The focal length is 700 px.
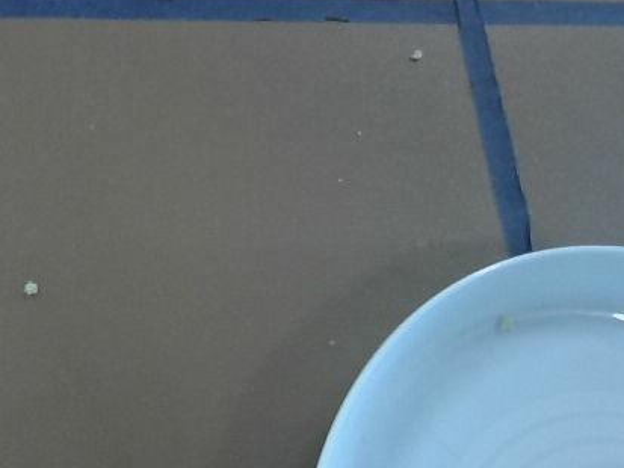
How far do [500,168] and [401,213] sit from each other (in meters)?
0.038

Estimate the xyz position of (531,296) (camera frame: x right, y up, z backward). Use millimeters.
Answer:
(59, -17, -194)

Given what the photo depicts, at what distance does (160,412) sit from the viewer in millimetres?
179

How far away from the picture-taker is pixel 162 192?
0.200 m

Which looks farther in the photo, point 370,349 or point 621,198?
point 621,198

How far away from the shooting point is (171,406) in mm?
180

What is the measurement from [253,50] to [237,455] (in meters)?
0.124

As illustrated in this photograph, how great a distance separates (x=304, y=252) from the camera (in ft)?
0.667

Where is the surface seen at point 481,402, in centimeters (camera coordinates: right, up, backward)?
(4.4, -4.4, -18.8)

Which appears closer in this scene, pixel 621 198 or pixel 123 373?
pixel 123 373

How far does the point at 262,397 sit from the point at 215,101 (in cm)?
9.0

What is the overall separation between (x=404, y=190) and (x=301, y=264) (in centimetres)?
4.1

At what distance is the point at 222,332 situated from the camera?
0.622 feet

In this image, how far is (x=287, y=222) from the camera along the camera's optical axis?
20.6cm

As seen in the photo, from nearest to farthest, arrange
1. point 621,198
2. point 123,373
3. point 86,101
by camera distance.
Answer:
point 123,373 → point 86,101 → point 621,198

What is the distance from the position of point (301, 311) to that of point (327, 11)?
0.337ft

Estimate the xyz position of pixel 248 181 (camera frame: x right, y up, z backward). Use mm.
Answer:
(-19, 15, -207)

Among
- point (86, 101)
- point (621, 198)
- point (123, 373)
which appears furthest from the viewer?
point (621, 198)

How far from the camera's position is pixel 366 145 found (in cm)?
22.1

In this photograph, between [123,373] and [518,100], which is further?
[518,100]

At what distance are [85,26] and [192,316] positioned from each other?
97 mm

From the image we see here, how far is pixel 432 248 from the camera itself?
0.699ft

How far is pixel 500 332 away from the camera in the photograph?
193mm
